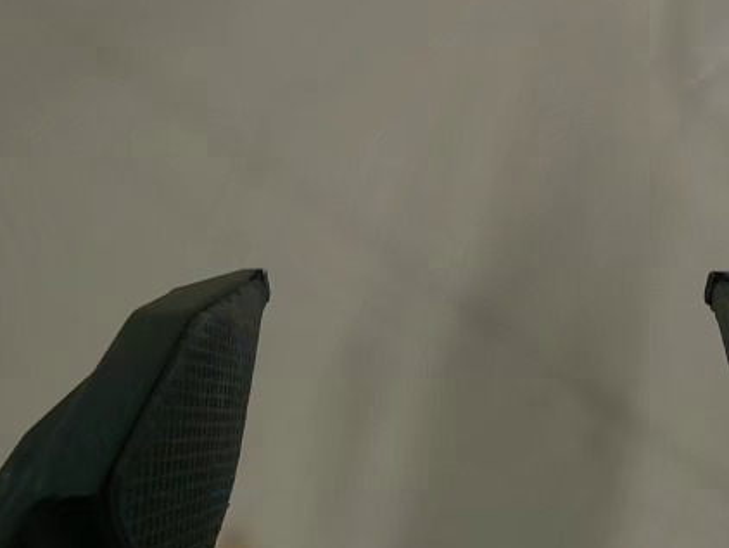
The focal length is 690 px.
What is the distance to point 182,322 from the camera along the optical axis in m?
0.078

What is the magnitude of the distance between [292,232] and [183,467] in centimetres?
19.2

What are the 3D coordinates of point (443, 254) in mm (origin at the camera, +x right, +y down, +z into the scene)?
(32, -8, 278)

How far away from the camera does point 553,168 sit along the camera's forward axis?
0.318 meters

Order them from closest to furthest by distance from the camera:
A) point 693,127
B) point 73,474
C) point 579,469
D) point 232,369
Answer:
point 73,474
point 232,369
point 579,469
point 693,127

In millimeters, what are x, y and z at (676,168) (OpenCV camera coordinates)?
(162, -55, 340)

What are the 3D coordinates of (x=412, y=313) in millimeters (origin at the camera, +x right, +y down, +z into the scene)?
(18, 15, 262)

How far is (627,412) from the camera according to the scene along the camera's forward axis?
263 millimetres

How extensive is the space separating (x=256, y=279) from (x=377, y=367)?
0.151 m

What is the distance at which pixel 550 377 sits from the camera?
0.266 m

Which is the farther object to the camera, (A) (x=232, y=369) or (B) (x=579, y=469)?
(B) (x=579, y=469)

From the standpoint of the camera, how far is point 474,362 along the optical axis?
0.855 feet

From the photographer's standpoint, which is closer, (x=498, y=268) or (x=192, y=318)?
(x=192, y=318)

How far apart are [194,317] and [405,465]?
0.560ft

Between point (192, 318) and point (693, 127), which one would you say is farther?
point (693, 127)

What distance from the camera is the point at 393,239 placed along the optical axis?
27.4cm

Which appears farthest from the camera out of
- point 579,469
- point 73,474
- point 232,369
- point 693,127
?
point 693,127

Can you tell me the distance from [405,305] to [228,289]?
0.572 feet

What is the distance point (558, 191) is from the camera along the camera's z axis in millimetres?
313

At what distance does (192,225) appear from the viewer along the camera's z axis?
25.2cm

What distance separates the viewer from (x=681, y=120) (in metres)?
0.353

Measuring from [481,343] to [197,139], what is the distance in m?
0.135
